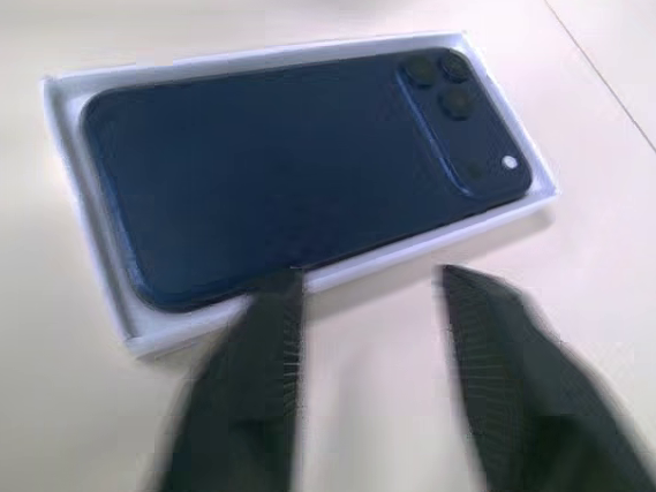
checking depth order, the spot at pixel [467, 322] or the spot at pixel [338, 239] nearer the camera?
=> The spot at pixel [467, 322].
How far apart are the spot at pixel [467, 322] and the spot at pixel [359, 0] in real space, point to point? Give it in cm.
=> About 18.7 cm.
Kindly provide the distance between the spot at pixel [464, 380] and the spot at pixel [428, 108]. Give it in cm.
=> About 13.0 cm.
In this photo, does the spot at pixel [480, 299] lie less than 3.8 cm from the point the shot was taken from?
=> No.
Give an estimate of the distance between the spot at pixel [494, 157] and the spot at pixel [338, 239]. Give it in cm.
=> About 8.4 cm.
